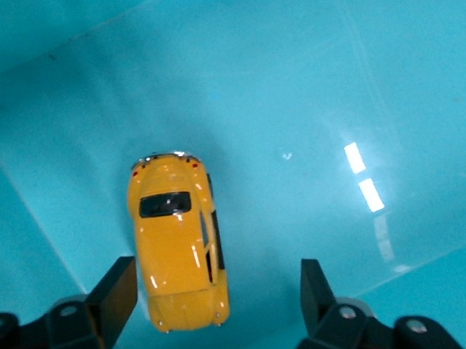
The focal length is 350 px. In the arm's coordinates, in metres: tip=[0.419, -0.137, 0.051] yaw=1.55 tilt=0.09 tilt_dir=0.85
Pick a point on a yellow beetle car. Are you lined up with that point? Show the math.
Yellow beetle car: at (176, 243)
Spot straight below the gripper: (220, 247)
Offset right in the picture ≈ -0.022 m
Offset up in the picture ≈ 0.009 m
Picture right, in the arm's axes = (cos(yaw), sin(yaw)) = (cos(1.55), sin(1.55)) = (0.021, 1.000)
Picture up, in the arm's axes = (-sin(yaw), cos(yaw)) = (-1.000, 0.021)
Move = offset right × picture right + offset up × picture up = -0.022 × (0.021, 1.000) + 0.009 × (-1.000, 0.021) = (-0.009, -0.022) m
New position = tip + move = (0.419, -0.137) + (-0.009, -0.022) = (0.410, -0.159) m
Length of the move = √((-0.009)² + (-0.022)²) = 0.024 m
Lined up (within 0.02 m)? 0.024 ≥ 0.02, so no
